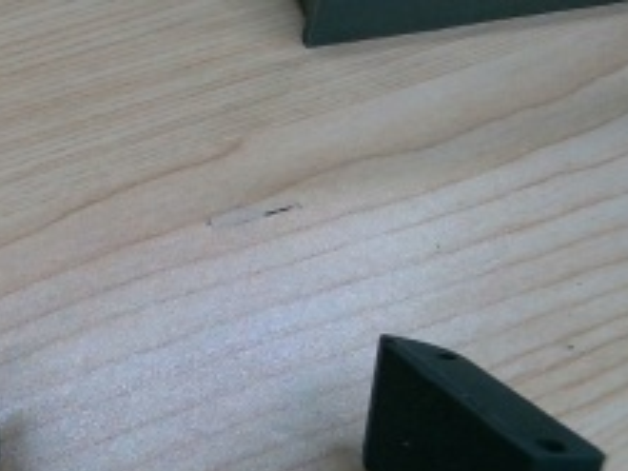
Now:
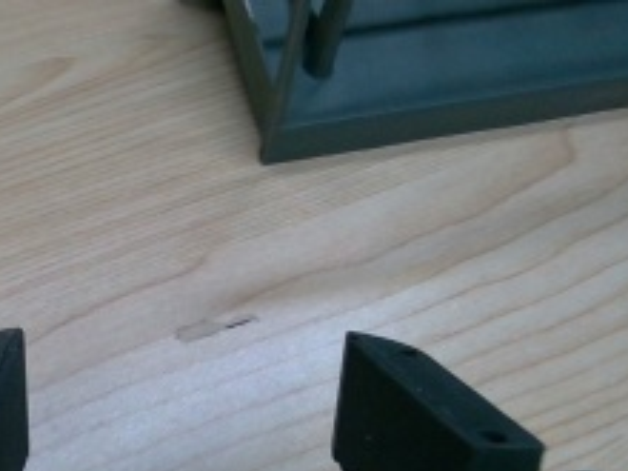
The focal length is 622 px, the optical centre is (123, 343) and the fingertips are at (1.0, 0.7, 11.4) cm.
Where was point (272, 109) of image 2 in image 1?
out of view
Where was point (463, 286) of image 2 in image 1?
[543, 174]
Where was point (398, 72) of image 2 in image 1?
out of view
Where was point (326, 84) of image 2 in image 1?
out of view
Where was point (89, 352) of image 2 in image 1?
[108, 238]
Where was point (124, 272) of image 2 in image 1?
[149, 156]
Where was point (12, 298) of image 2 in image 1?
[23, 181]
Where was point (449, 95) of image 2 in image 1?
out of view
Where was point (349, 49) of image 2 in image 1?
out of view
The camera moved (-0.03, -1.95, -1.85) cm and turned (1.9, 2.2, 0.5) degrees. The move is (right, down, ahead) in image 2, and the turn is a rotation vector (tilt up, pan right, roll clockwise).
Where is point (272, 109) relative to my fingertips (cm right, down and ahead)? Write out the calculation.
In image 1: out of view, so can't triangulate
Depth: about 17.6 cm
Right of the camera = (x - centre x) * depth / focal length = (272 - 123) * 17.6 / 622 = 4.2 cm
Down from the camera = (y - centre y) * depth / focal length = (109 - 343) * 17.6 / 622 = -6.6 cm
From the fingertips = (right, down, depth) - fingertips = (4.2, -6.6, 17.6) - (1.0, 0.7, 11.4) = (3.2, -7.3, 6.2) cm
Between the fingers? no
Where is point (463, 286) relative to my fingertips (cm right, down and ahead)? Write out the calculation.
In image 1: (543, 174)
Lens distortion: small
With the camera's turn undone = (543, 174) rotated by (-1.9, -2.2, -0.5) degrees = (504, 196)
Parallax in y = 196 - 286 = -90 px
Pixels from centre = 196 - 343 = -147 px
Depth = (focal length * move down - pixels from centre * move ahead) / parallax = (622 * (-1.95) - (-147) * (-1.85)) / (-90) = (-1212.9 - 271.95) / (-90) = -1484.85 / (-90) = 16.5 cm
Right of the camera = (x - centre x) * depth / focal length = (463 - 123) * 16.5 / 622 = 9.0 cm
Down from the camera = (y - centre y) * depth / focal length = (286 - 343) * 16.5 / 622 = -1.5 cm
From the fingertips = (right, down, depth) - fingertips = (9.0, -1.5, 16.5) - (1.0, 0.7, 11.4) = (8.0, -2.2, 5.1) cm
Between the fingers? no
